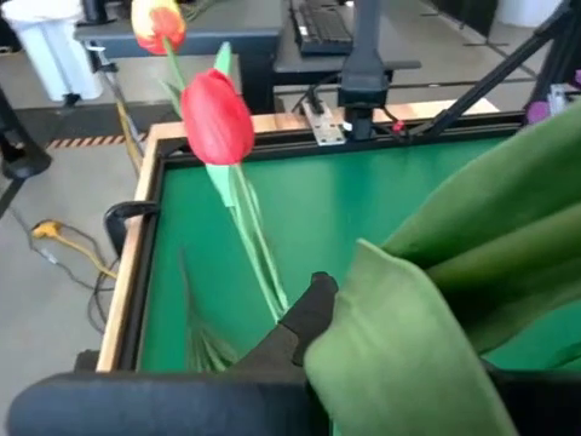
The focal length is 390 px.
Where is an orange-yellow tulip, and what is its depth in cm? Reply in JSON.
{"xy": [159, 23], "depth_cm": 25.3}
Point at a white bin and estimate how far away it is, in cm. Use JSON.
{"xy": [42, 19], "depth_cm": 237.0}
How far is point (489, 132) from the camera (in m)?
0.778
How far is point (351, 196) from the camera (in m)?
0.642
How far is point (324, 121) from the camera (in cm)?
79.0
